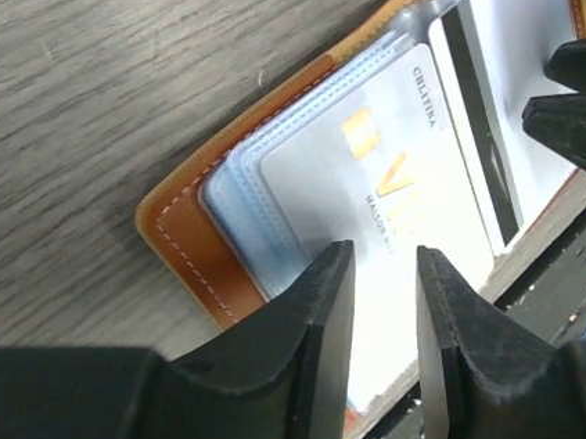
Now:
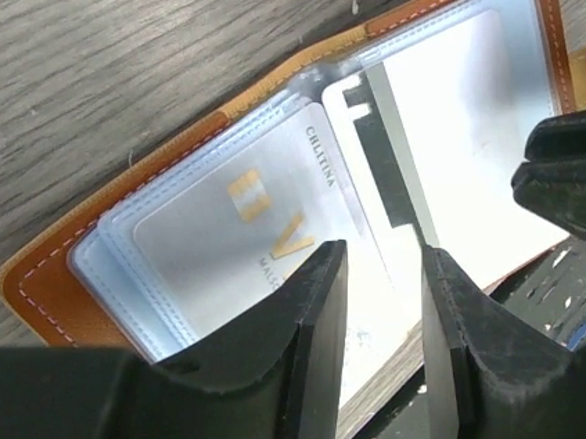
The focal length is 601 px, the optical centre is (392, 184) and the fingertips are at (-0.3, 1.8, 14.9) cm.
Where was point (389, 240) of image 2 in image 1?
[480, 178]
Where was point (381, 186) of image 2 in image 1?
[474, 128]
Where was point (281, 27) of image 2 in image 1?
out of view
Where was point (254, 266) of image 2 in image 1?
[362, 203]
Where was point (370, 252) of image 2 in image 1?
[463, 188]
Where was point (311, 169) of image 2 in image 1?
[415, 109]
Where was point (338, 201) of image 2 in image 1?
[438, 141]
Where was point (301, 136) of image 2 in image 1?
[408, 76]
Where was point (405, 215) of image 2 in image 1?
[491, 154]
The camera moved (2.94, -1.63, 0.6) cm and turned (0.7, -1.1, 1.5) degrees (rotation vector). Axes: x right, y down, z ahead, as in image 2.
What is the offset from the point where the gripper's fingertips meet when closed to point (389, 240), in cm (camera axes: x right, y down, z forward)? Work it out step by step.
In image 1: (480, 178)
Lens distortion: small
Corrected for the turn = (480, 178) rotated by (-0.7, 1.1, -1.5) degrees = (492, 183)
Parallax in x = 492 − 389 = 103 px
Pixels from centre = 492 − 392 = 100 px
Depth = (focal length × move right − pixels from centre × move ahead) / parallax = (601 × 2.94 − 100 × 0.6) / 103 = (1766.94 − 60) / 103 = 1706.94 / 103 = 16.6 cm
Right of the camera = (x − centre x) × depth / focal length = (389 − 392) × 16.6 / 601 = -0.1 cm
Down from the camera = (y − centre y) × depth / focal length = (240 − 184) × 16.6 / 601 = 1.5 cm
Offset = (right, down, depth) − fingertips = (-0.1, 1.5, 16.6) − (-0.3, 1.8, 14.9) = (0.2, -0.3, 1.7) cm
Is that point where the fingertips would close? maybe
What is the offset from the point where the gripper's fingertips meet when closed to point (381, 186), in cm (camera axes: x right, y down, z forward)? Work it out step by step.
In image 1: (474, 128)
Lens distortion: small
Corrected for the turn = (474, 128) rotated by (-0.7, 1.1, -1.5) degrees = (484, 133)
Parallax in x = 484 − 381 = 103 px
Pixels from centre = 484 − 392 = 92 px
Depth = (focal length × move right − pixels from centre × move ahead) / parallax = (601 × 2.94 − 92 × 0.6) / 103 = (1766.94 − 55.2) / 103 = 1711.74 / 103 = 16.6 cm
Right of the camera = (x − centre x) × depth / focal length = (381 − 392) × 16.6 / 601 = -0.3 cm
Down from the camera = (y − centre y) × depth / focal length = (186 − 184) × 16.6 / 601 = 0.1 cm
Offset = (right, down, depth) − fingertips = (-0.3, 0.1, 16.6) − (-0.3, 1.8, 14.9) = (0.0, -1.7, 1.7) cm
Is that point where the fingertips would close? no
